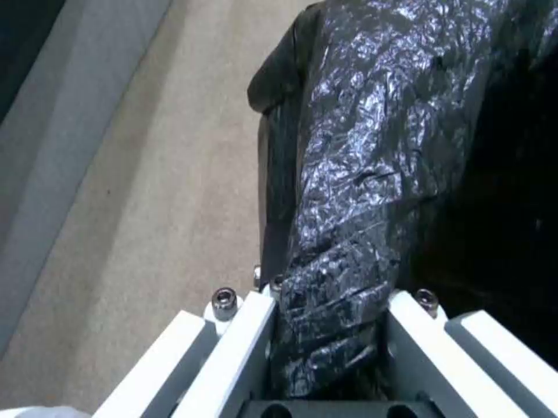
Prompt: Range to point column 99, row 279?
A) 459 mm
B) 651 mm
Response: A

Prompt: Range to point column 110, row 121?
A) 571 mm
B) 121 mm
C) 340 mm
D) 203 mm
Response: A

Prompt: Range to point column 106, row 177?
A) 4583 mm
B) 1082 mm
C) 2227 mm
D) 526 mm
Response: D

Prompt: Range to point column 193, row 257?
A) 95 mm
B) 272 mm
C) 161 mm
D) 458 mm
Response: D

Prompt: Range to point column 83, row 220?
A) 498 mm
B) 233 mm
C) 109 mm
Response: A

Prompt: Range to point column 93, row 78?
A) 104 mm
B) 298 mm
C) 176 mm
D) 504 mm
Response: D

